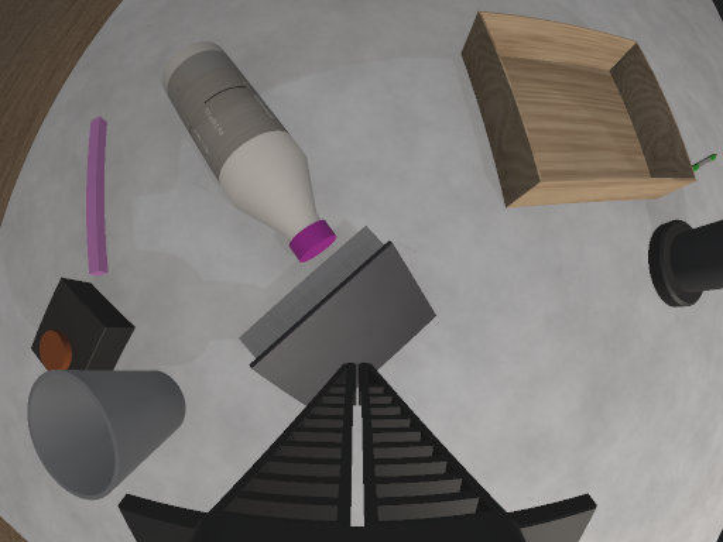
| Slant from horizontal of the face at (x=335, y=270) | 0 deg |
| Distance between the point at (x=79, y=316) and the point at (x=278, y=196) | 7.2 inches |
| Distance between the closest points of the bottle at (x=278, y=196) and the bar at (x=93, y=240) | 3.4 inches |
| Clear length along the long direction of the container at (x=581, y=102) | 7.6 inches |
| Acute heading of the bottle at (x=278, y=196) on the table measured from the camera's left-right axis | 54 deg |
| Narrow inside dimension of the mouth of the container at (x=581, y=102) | 6.3 inches |
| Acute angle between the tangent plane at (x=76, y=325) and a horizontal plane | 0 deg |
